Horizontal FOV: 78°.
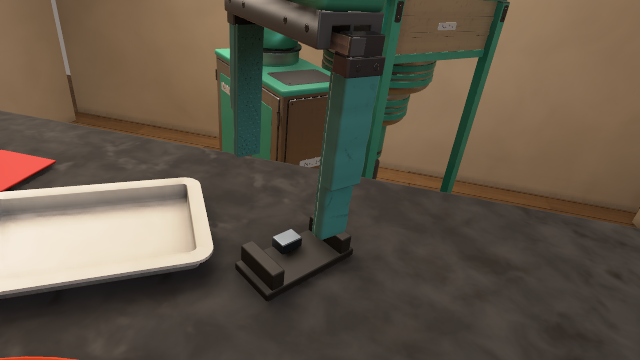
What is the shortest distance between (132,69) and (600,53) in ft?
8.152

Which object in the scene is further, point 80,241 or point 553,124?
point 553,124

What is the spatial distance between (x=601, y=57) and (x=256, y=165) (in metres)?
1.949

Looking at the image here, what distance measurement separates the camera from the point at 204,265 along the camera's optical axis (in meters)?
0.442

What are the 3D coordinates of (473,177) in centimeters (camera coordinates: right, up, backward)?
(88.1, 1.4, -225.7)

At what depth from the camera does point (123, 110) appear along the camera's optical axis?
2.483m

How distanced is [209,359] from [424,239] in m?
0.311

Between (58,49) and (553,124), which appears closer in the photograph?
(553,124)

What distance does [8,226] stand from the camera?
459mm

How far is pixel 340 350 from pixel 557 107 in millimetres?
2084

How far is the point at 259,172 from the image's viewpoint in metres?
0.641

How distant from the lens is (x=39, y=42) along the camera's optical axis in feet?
6.838

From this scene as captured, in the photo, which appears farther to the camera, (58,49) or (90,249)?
(58,49)

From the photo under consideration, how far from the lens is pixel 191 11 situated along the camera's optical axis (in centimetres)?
211.3

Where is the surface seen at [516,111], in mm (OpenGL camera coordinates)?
(1021, 356, -2042)

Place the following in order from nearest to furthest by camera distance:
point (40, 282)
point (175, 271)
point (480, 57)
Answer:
point (40, 282)
point (175, 271)
point (480, 57)

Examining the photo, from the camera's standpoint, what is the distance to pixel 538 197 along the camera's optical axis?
220.1 centimetres

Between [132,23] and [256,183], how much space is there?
6.754ft

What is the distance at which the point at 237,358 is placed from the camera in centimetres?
34.7

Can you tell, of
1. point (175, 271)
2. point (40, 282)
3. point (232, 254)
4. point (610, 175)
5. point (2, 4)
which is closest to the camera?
point (40, 282)

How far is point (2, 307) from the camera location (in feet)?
1.202

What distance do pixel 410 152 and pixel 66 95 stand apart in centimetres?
205.3

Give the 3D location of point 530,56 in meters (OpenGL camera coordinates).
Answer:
(1.023, 0.600, -1.910)
